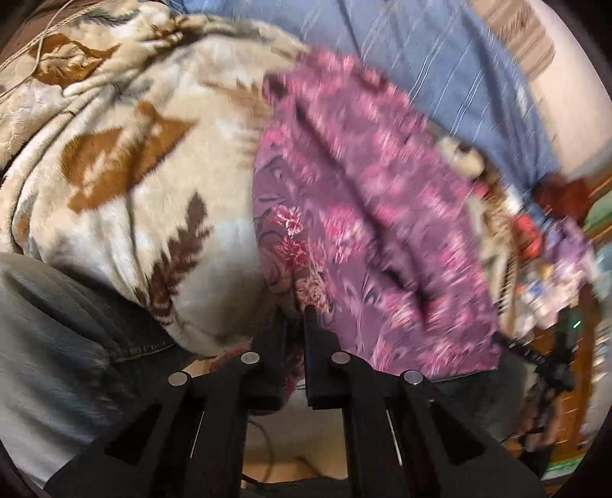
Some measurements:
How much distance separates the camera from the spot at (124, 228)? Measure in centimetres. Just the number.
15.1
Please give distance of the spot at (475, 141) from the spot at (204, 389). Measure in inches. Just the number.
29.8
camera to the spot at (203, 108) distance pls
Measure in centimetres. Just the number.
21.2
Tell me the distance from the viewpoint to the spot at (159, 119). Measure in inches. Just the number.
7.1
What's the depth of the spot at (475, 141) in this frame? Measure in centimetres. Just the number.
46.7
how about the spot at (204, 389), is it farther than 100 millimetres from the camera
No
